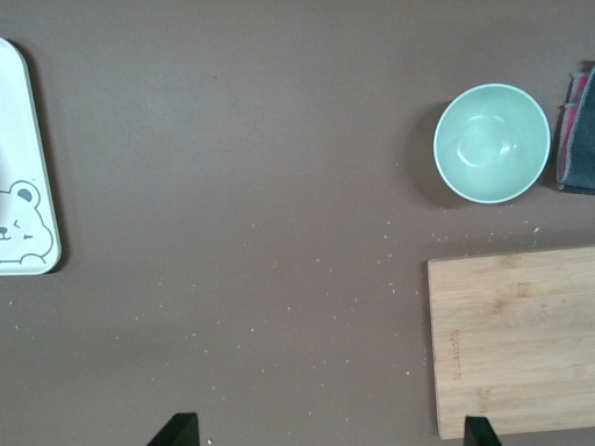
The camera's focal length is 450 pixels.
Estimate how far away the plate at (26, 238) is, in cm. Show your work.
Physical span ≈ 24.4 cm
Edge pixels: (25, 64), (25, 274)
Apparent span = 274 - 64 = 210 px
Distance from the camera = focal length * physical span / apparent span = 450 * 24.4 / 210 = 52.3 cm
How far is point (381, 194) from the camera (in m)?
0.53
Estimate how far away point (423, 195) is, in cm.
52.6
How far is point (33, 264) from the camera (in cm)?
54.5
